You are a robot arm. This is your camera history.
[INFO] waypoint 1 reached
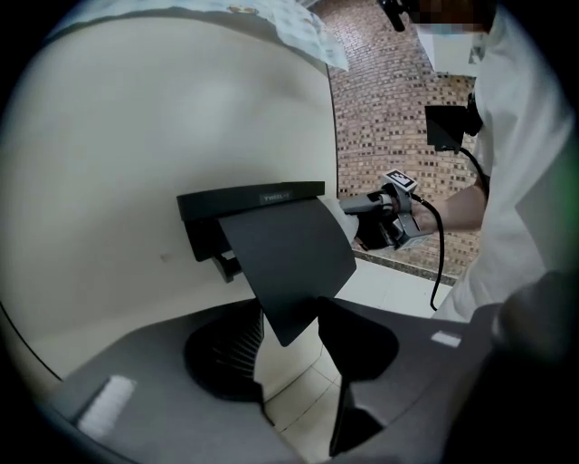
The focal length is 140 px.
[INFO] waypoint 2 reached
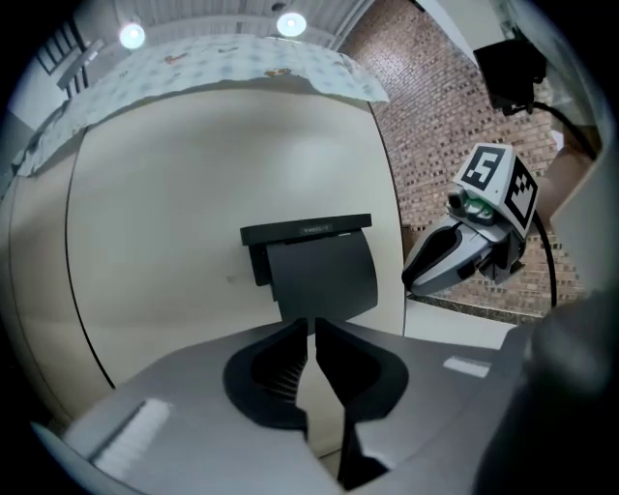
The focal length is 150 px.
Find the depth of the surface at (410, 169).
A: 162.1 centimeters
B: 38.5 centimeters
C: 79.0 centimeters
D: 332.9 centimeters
A
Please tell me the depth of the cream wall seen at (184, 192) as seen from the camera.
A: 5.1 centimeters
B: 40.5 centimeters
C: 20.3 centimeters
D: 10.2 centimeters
C
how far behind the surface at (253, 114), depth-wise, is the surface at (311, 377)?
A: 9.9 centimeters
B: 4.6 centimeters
B
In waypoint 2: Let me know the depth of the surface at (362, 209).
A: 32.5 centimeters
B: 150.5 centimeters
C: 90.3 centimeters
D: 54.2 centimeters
A
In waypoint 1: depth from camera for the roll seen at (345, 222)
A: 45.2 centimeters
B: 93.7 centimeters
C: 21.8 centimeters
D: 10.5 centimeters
C
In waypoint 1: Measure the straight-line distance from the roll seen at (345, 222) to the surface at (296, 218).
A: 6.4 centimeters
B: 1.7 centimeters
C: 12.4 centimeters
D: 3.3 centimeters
C
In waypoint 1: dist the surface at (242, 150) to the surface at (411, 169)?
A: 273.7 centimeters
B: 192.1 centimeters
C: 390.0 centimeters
B
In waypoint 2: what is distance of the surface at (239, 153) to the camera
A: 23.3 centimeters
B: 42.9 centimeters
A
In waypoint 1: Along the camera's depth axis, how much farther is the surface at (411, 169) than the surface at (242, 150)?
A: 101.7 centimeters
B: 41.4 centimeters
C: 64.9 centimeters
A
